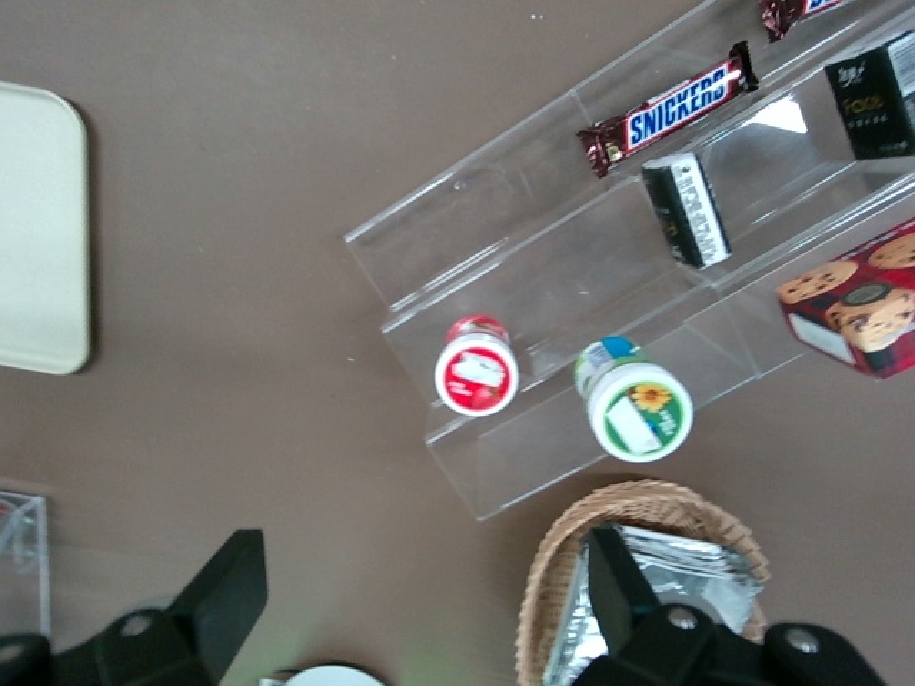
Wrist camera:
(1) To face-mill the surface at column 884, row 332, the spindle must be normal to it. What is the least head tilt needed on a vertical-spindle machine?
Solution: 4 deg
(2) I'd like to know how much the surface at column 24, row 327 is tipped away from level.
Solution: 1 deg
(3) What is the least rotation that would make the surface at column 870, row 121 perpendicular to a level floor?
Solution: 3 deg
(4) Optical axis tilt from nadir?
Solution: 15 deg
